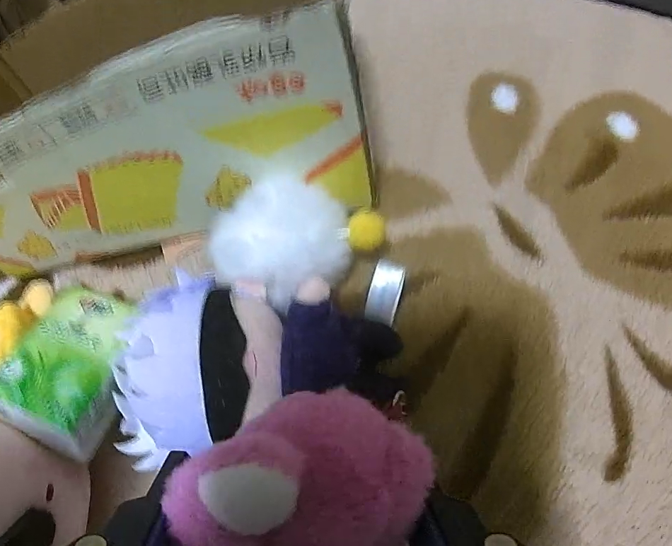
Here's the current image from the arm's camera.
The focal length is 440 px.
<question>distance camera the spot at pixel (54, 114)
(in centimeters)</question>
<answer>The camera is 13.4 cm from the spot at pixel (54, 114).</answer>
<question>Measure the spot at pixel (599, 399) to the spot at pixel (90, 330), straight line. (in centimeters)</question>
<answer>Approximately 21.4 cm.</answer>
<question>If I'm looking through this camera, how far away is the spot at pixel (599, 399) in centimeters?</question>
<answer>Maybe 15.1 cm.</answer>
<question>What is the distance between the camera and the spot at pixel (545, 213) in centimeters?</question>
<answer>That's 19.7 cm.</answer>
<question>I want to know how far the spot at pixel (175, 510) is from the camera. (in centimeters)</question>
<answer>7.4 cm.</answer>
